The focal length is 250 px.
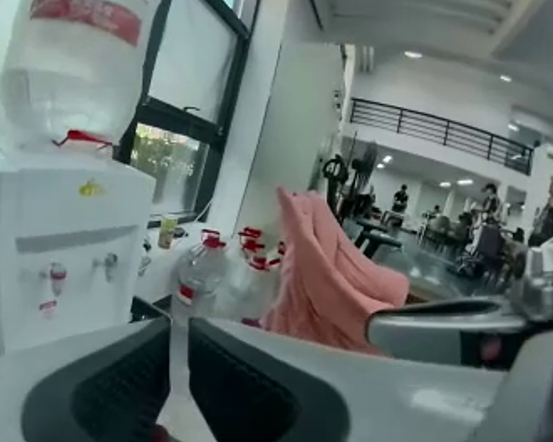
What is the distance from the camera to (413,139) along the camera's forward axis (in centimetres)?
538.7

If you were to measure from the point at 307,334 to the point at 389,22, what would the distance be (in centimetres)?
313.5

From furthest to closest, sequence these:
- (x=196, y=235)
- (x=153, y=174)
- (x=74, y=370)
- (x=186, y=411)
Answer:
(x=196, y=235)
(x=153, y=174)
(x=186, y=411)
(x=74, y=370)

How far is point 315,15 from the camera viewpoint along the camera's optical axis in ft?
7.517

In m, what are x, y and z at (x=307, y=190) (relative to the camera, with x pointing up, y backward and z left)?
(0.194, -1.660, -0.200)

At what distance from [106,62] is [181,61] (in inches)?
43.26

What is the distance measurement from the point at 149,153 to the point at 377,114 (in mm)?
5608

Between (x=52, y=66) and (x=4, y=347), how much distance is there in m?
0.458

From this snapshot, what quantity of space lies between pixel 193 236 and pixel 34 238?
129.4 centimetres

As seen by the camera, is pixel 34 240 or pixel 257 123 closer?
pixel 34 240

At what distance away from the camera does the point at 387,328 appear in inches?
6.06

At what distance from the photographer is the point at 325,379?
6.8 cm

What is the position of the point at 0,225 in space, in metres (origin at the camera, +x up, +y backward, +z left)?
(-0.016, -0.189, 0.329)

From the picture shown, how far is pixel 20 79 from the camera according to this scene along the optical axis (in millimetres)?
196

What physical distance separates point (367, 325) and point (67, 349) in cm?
16.6

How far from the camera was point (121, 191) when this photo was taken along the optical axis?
1.199ft

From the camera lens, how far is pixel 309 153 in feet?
5.333

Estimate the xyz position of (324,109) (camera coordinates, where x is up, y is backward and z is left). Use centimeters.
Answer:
(68.6, -156.5, -32.8)

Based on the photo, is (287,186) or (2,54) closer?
(2,54)

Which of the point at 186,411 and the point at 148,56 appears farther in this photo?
the point at 148,56

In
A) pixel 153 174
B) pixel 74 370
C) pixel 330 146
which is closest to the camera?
pixel 74 370

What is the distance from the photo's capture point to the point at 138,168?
47.77 inches

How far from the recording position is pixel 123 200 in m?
0.375
